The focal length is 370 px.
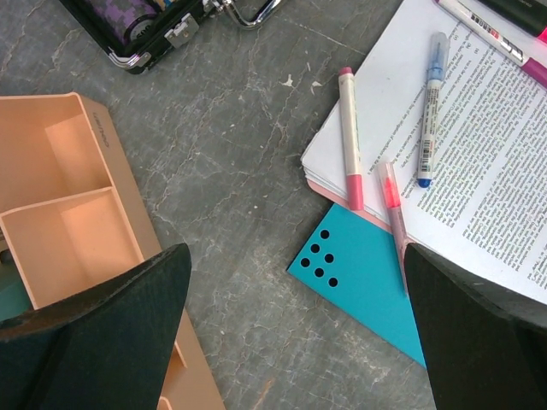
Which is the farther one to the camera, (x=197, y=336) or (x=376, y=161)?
(x=197, y=336)

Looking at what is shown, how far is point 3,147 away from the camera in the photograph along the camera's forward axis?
11.61 inches

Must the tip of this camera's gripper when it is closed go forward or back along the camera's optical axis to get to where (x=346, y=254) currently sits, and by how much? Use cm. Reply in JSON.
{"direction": "forward", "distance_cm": 17.1}

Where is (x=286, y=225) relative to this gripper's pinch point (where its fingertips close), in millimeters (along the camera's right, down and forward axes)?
(3, 0, 192)

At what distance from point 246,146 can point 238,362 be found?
0.202 m

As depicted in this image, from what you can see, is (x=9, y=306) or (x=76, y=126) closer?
(x=9, y=306)

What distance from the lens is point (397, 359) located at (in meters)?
0.336

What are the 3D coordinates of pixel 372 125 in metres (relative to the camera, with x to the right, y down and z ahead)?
(0.087, -0.069, 0.318)

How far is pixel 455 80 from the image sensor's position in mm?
315

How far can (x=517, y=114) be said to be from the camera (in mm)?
310

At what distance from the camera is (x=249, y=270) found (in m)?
0.345

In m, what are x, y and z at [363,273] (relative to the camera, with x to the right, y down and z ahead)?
(0.079, 0.060, 0.318)

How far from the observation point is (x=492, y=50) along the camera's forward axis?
0.313 metres

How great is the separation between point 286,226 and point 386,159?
108 millimetres

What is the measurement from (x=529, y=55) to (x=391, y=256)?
218mm

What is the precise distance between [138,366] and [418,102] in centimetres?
30.1

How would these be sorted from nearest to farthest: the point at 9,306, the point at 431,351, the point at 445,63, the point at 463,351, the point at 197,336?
the point at 463,351 → the point at 431,351 → the point at 9,306 → the point at 445,63 → the point at 197,336

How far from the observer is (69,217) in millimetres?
329

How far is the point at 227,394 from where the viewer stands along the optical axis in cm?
35.1

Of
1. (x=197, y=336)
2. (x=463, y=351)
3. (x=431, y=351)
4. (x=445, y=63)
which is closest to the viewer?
(x=463, y=351)

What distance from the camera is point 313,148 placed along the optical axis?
1.044 feet

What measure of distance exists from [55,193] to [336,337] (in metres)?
0.282

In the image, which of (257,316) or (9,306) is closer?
(9,306)

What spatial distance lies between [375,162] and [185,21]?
0.648 feet

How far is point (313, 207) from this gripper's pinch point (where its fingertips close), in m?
0.192

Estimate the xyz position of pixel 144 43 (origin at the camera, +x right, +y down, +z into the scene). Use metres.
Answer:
(-0.105, -0.133, 0.310)

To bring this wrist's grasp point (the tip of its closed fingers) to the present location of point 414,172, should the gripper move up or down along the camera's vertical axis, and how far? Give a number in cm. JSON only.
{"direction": "up", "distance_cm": 4.8}
